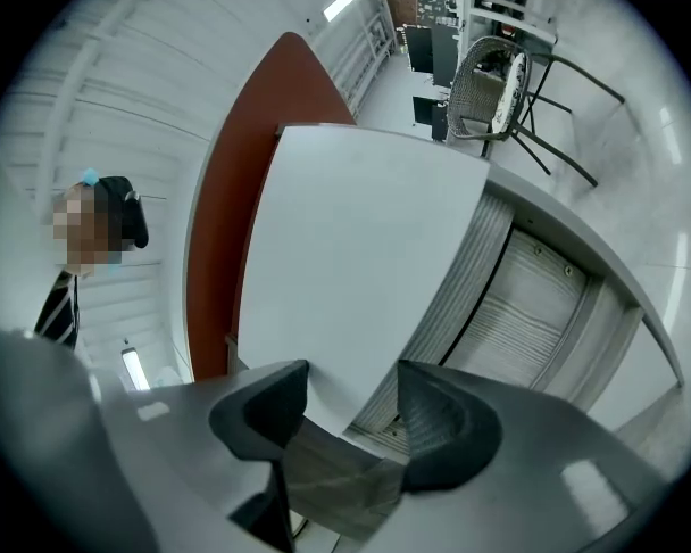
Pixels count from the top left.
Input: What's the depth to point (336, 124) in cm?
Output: 16.2 centimetres
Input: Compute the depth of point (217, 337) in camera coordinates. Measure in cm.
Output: 14.4 centimetres
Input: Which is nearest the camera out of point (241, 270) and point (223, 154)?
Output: point (223, 154)
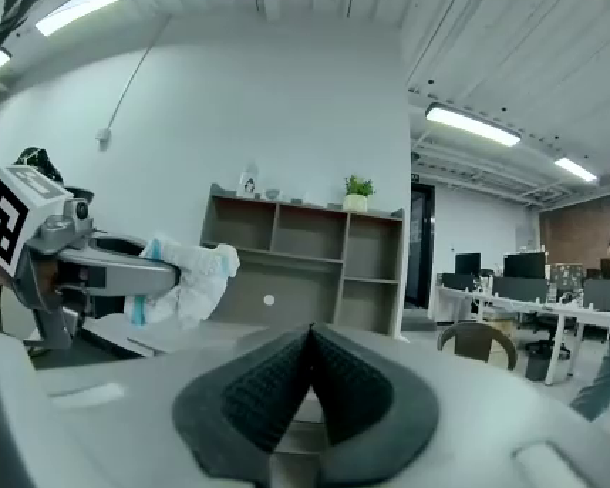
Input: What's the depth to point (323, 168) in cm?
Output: 103.5 centimetres
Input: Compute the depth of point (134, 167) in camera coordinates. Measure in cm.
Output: 101.5 centimetres
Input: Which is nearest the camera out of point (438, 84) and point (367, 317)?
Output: point (367, 317)
